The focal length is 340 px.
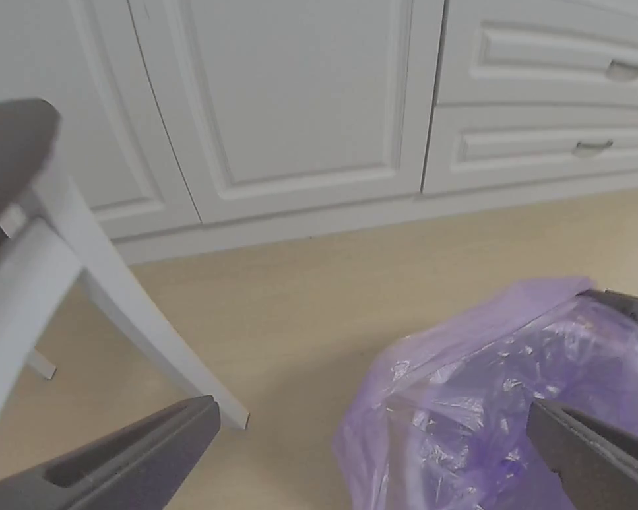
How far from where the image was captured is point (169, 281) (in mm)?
632

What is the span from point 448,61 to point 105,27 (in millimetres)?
462

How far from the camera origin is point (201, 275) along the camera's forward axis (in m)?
0.637

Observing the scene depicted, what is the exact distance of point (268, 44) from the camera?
392 millimetres

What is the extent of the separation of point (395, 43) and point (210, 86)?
0.256 metres

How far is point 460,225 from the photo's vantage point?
2.169ft

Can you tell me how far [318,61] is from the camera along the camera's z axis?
41.6cm

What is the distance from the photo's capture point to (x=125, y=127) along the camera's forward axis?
44.5cm

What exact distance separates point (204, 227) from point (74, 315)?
0.316 metres

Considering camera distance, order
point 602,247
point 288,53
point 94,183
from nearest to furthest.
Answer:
point 288,53, point 94,183, point 602,247

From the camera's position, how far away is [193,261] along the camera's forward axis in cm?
66.0

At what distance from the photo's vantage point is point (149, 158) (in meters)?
0.490

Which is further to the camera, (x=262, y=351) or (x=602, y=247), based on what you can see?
(x=602, y=247)

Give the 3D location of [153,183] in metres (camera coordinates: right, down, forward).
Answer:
(-0.268, -0.111, 0.524)

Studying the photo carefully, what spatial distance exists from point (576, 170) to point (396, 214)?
431 millimetres

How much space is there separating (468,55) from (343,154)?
0.245m

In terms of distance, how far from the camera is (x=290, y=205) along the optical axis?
1.955 ft

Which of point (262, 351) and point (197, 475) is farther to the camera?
point (262, 351)

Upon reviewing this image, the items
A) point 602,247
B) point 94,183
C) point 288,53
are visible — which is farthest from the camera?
point 602,247

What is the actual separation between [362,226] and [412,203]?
0.109m

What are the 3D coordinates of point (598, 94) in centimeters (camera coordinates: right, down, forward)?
(51.1, -30.0, 46.2)

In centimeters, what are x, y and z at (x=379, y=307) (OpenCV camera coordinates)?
(9.9, 8.8, 55.7)
